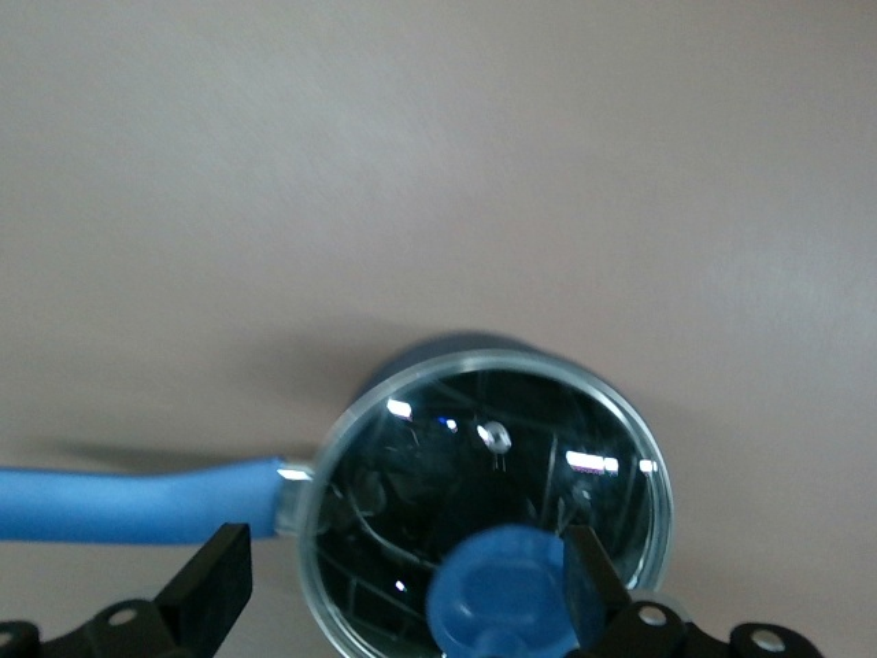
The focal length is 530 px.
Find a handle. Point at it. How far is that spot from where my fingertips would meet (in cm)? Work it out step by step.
Where the fingertips would meet: pixel (409, 535), depth: about 16.4 cm
Handle: pixel (47, 506), depth: about 22.3 cm
Ahead = object depth - fingertip depth = 22.3 - 16.4 = 5.9 cm
Right of the fingertips: about -15.7 cm
Down from the fingertips: about 1.0 cm
Distance = sqrt(ahead^2 + right^2 + down^2) = sqrt(5.9^2 + (-15.7)^2 + 1.0^2) = 16.8 cm
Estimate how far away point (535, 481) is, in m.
0.243
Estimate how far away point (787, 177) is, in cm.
31.7
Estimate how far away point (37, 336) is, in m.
0.290
